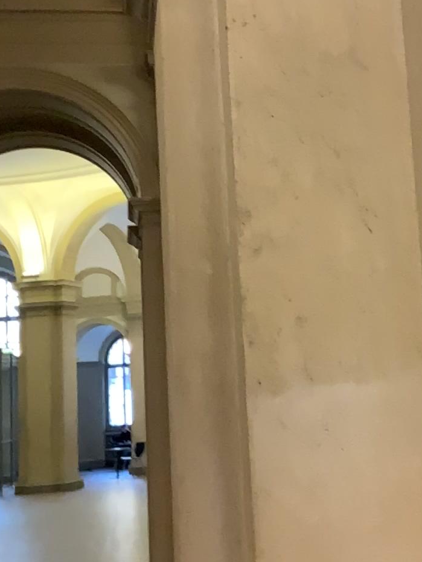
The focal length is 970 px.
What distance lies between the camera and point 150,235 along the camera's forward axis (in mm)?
2968

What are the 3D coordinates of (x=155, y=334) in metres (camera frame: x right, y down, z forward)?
(-0.17, 0.16, 2.93)

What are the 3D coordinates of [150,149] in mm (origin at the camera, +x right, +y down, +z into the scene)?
(-185, -405, 2975)

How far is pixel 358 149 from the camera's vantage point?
109 inches

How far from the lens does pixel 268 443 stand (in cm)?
265

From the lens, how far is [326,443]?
104 inches

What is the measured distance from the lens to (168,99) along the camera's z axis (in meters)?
2.96

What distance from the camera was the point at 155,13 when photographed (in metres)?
3.02

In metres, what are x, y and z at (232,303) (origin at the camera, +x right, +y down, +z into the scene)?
(0.06, 0.06, 2.68)

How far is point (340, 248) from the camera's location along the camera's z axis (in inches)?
107

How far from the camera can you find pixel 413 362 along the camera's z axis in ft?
8.90

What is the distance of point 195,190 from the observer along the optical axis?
2886 millimetres
